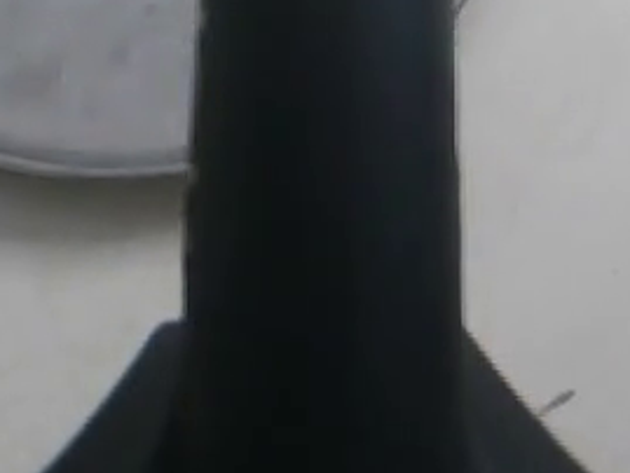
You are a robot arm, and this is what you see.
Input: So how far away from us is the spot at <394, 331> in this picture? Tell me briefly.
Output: The depth of the spot at <394, 331> is 77 mm.
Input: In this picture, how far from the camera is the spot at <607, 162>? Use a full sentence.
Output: Measured from the camera, the spot at <607, 162> is 370 mm away.
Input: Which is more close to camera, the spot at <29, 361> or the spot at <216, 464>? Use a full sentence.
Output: Between the spot at <29, 361> and the spot at <216, 464>, the one more in the foreground is the spot at <216, 464>.
